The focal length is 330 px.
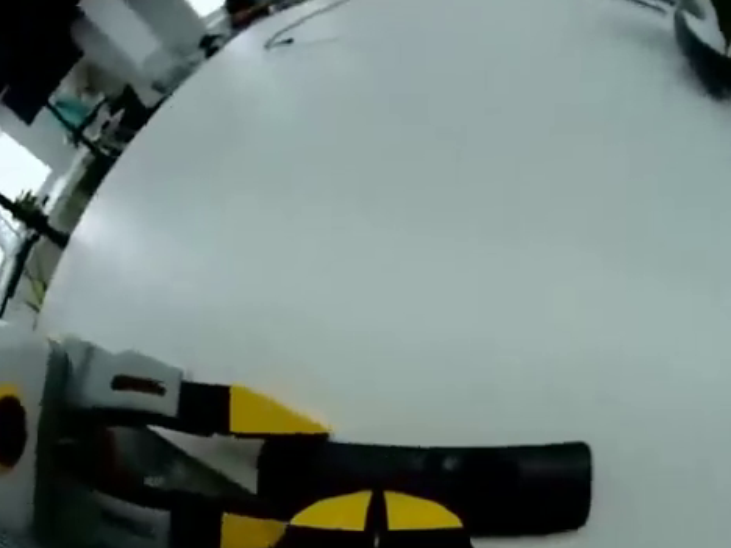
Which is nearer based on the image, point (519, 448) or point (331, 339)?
point (519, 448)

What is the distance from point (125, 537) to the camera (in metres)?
0.07

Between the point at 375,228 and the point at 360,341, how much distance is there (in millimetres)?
72

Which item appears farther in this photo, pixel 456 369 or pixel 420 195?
pixel 420 195

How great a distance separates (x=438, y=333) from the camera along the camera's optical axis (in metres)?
0.16

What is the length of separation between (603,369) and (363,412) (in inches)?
4.72

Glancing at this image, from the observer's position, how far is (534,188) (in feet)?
0.59

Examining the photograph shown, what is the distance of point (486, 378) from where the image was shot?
0.14 meters

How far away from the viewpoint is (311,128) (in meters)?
0.29

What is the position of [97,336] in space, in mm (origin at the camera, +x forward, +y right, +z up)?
(288, -314, -55)

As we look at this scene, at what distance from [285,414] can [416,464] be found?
0.206 ft

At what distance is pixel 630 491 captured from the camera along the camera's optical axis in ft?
0.28

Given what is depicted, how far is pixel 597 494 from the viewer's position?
0.09 m

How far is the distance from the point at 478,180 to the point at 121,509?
0.26m

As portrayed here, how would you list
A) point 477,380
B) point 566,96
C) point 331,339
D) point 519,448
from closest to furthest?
point 519,448
point 477,380
point 331,339
point 566,96

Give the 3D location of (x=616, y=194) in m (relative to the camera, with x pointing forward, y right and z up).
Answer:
(0.158, 0.153, 0.058)

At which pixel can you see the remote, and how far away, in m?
(455,486), 0.108 m

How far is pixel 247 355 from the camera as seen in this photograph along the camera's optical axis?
7.57 inches
